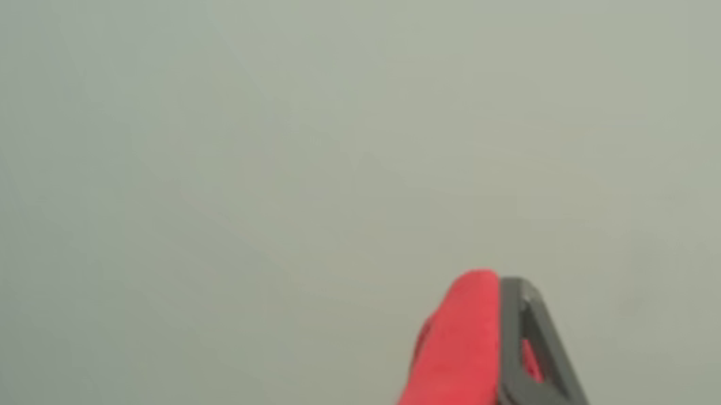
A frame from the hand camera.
Operator: From this vantage point, how far off is pixel column 80, row 86?
Robot: 67.6 centimeters
Operator: Given pixel column 385, row 226 and pixel column 683, row 113, return the one farther from the camera.
Robot: Pixel column 385, row 226
Operator: What's the depth of pixel column 455, row 83 in this frame?
Robot: 58.1 centimeters
Operator: Where along the depth axis is pixel column 336, row 173, counting from the camera?
Robot: 63.2 centimeters
